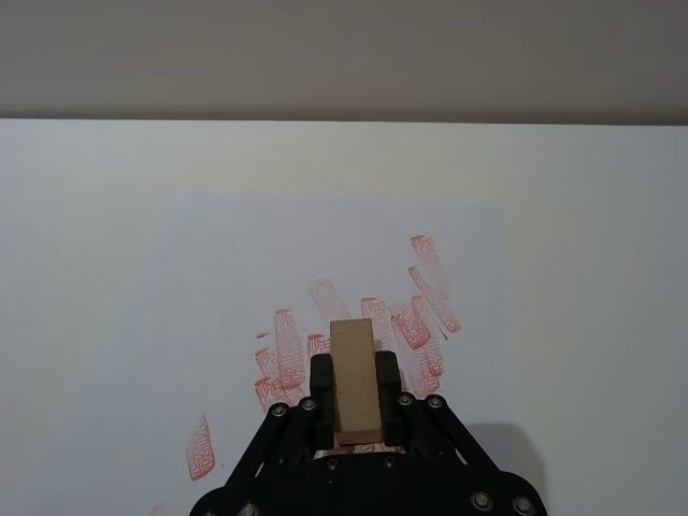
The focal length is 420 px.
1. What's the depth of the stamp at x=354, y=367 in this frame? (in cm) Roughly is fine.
17
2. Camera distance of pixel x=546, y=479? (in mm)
170
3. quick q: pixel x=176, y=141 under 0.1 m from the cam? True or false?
False.
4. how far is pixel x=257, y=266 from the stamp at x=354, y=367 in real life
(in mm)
99
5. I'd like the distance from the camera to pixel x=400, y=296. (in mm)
219
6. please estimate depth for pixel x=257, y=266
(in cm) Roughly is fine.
24
